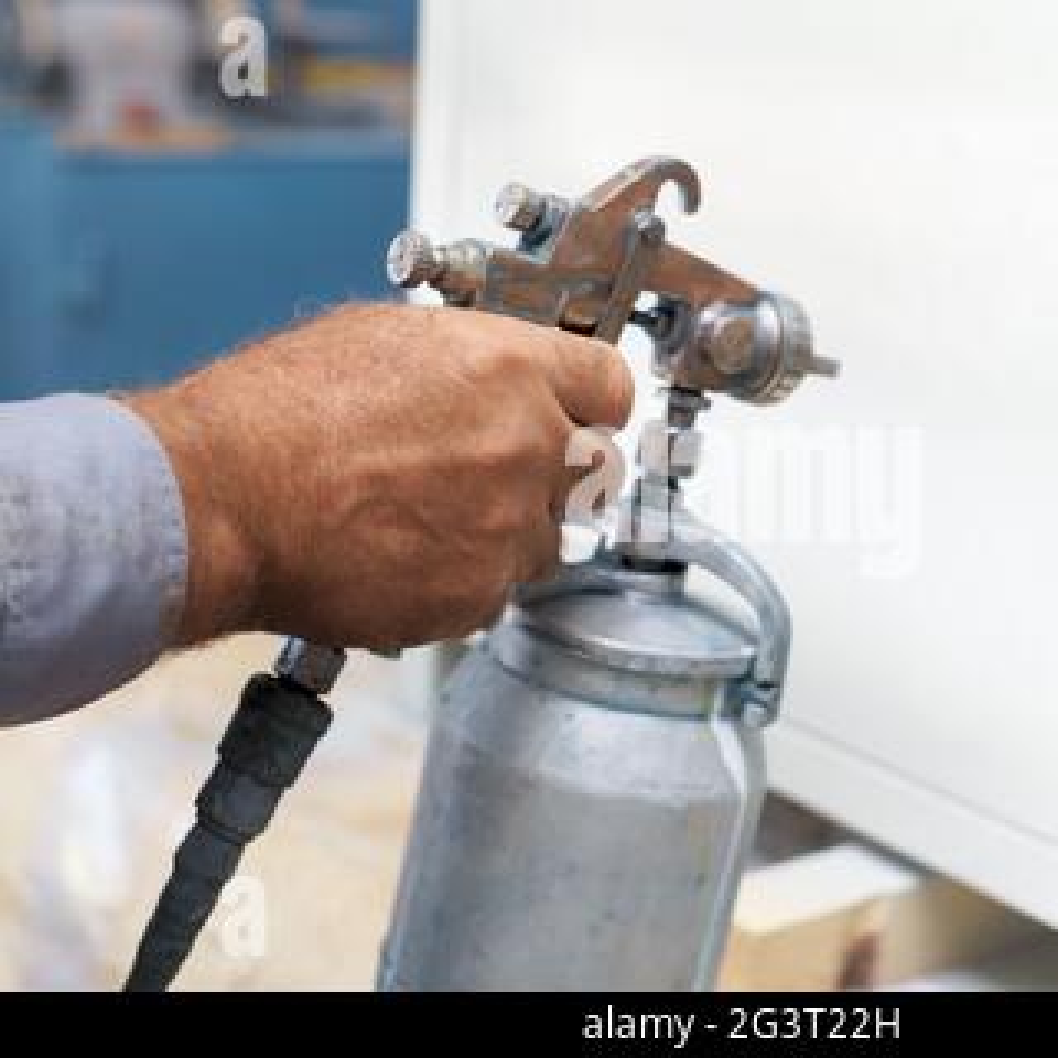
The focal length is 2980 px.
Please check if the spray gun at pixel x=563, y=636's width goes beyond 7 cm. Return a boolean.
True
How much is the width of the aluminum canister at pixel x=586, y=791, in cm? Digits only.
10.7
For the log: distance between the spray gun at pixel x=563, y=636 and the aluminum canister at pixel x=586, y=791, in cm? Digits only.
4.9
